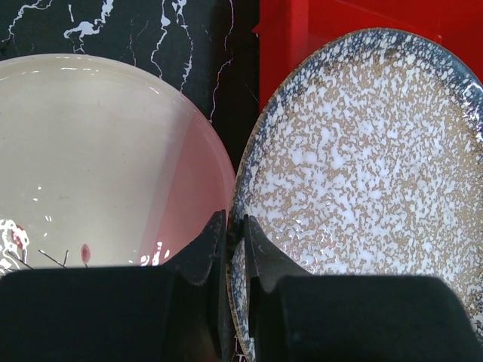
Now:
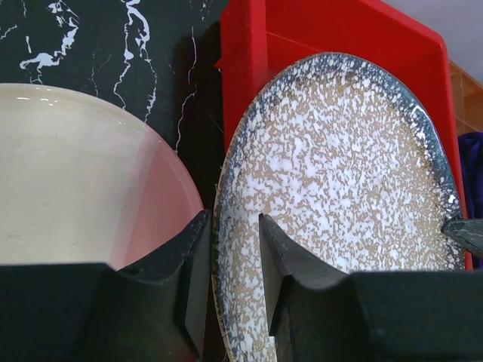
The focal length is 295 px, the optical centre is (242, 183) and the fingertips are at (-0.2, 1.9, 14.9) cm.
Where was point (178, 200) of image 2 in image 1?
[211, 169]
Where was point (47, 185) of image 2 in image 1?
[91, 151]
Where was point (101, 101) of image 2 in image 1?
[139, 70]
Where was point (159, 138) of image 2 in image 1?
[194, 107]
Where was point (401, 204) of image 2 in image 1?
[441, 194]
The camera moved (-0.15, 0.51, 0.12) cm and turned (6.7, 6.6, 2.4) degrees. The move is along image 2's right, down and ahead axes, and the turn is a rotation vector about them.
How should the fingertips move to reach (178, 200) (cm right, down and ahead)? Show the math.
In image 1: (211, 169)
Lens distortion: small
Without the rotation = (211, 169) rotated by (-6.7, -6.6, -2.4) degrees = (176, 206)
Shift in y = 206 - 200 = 6 px, too small to triangulate
Depth by eye ≈ 22.6 cm
Right of the camera = (x - centre x) * depth / focal length = (178 - 242) * 22.6 / 295 = -4.9 cm
Down from the camera = (y - centre y) * depth / focal length = (200 - 183) * 22.6 / 295 = 1.3 cm
From the fingertips = (right, down, depth) - fingertips = (-4.9, 1.3, 22.6) - (-0.2, 1.9, 14.9) = (-4.7, -0.6, 7.7) cm
If I closed now, would that point be between the fingertips? no
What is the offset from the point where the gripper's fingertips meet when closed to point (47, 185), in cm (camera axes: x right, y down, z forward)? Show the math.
In image 1: (91, 151)
Lens distortion: small
Without the rotation = (91, 151) rotated by (-6.7, -6.6, -2.4) degrees = (45, 192)
Shift in y = 192 - 185 = 7 px, too small to triangulate
Depth by eye ≈ 18.9 cm
Right of the camera = (x - centre x) * depth / focal length = (47 - 242) * 18.9 / 295 = -12.5 cm
Down from the camera = (y - centre y) * depth / focal length = (185 - 183) * 18.9 / 295 = 0.1 cm
From the fingertips = (right, down, depth) - fingertips = (-12.5, 0.1, 18.9) - (-0.2, 1.9, 14.9) = (-12.3, -1.8, 4.0) cm
If I closed now, would that point be between the fingertips? no
